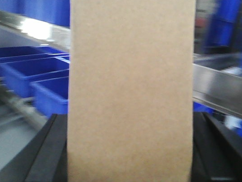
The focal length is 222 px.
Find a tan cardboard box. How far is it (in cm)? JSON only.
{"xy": [131, 74], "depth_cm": 8.3}
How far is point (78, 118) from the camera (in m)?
0.083
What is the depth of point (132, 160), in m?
0.083
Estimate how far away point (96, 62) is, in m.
0.083
